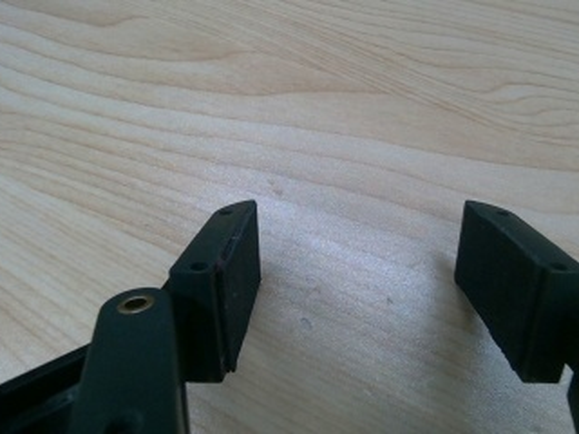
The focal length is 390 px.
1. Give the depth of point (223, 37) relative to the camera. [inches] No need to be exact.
About 6 in.
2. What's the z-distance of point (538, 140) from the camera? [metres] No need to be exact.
I'd say 0.12 m.
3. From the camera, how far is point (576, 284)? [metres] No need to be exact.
It's about 0.06 m away.
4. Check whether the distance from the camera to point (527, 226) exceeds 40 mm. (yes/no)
yes
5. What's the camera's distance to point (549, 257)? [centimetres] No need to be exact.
Estimated at 6 cm.
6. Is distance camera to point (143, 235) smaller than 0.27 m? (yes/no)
yes
